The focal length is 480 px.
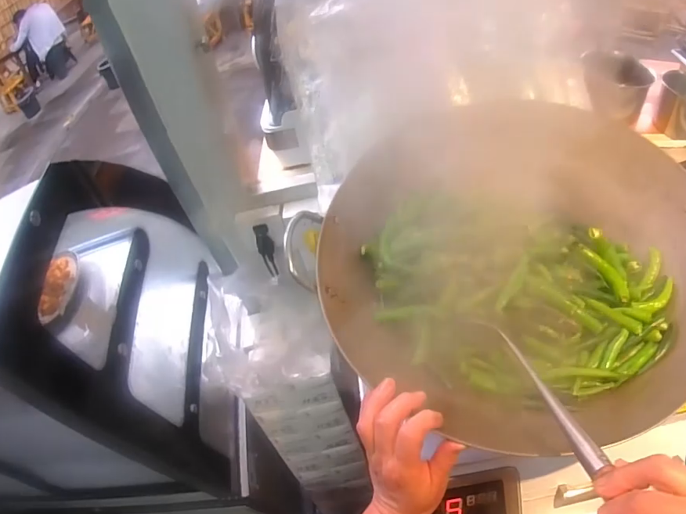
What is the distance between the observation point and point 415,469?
376 millimetres

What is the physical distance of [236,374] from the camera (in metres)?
0.774

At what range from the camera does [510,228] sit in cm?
53.3

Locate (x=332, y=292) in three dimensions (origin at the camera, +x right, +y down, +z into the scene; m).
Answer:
(-0.011, 0.036, 0.496)

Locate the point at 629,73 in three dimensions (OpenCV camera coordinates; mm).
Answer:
(533, -399, 795)

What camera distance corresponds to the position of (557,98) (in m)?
0.625

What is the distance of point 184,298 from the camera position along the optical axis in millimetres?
950

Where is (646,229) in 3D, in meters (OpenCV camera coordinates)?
(0.355, -0.046, 0.494)

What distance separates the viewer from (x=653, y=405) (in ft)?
1.122

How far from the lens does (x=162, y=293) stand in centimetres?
86.0

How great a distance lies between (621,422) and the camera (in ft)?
1.133

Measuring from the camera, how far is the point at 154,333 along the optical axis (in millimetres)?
794
